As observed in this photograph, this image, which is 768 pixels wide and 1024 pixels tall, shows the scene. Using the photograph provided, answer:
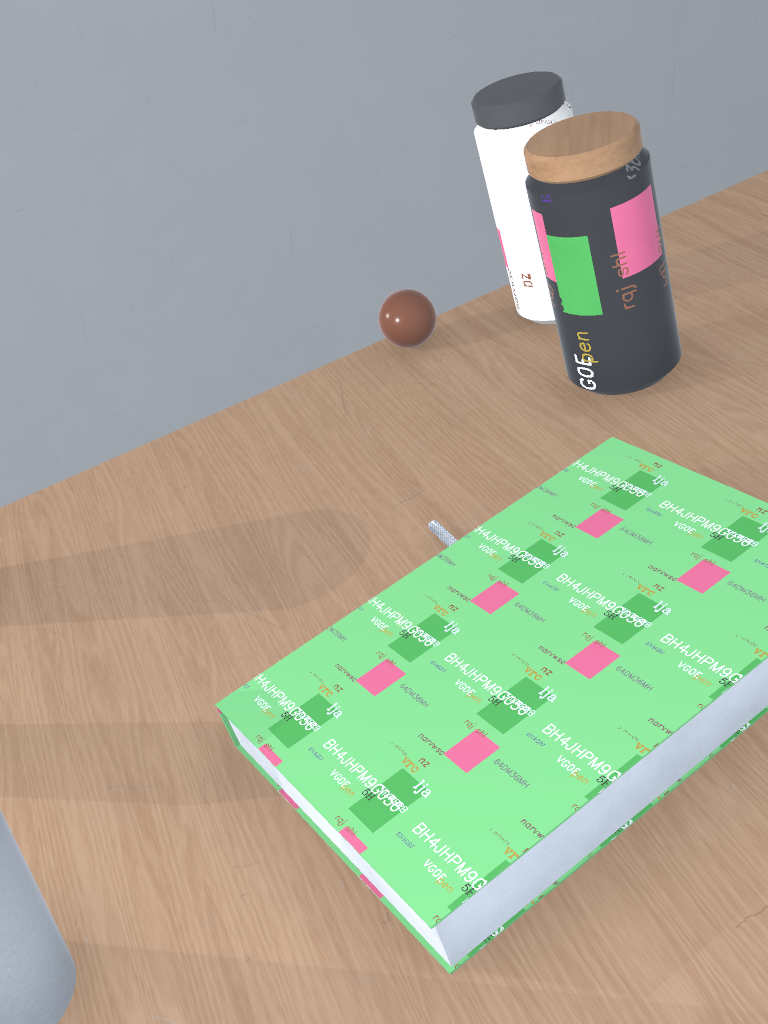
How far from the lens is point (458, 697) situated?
514 mm

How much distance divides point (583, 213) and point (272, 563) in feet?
0.83

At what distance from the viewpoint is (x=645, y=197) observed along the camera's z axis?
0.66 metres

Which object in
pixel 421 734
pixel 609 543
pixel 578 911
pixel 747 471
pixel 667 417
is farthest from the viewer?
pixel 667 417

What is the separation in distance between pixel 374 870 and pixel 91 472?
0.44 meters

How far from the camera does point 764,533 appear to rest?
54.4cm

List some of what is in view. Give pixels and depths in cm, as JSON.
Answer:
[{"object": "jar", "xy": [603, 251], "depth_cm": 66.4}, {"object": "book", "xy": [522, 692], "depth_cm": 50.6}]

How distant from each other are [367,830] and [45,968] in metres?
0.13

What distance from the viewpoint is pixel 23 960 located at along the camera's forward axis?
449mm

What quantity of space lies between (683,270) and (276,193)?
16.00 inches

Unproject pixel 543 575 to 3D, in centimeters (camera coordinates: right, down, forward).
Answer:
(7.3, 2.9, 56.3)

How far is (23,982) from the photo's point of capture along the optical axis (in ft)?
1.48

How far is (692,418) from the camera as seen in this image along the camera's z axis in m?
0.68

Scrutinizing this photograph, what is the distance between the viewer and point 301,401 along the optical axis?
0.83m

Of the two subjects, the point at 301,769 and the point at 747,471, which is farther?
the point at 747,471

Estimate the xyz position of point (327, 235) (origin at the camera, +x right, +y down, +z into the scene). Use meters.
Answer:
(-0.051, -0.251, 1.113)

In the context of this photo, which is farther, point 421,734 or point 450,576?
point 450,576

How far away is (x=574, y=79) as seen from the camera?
1.13 meters
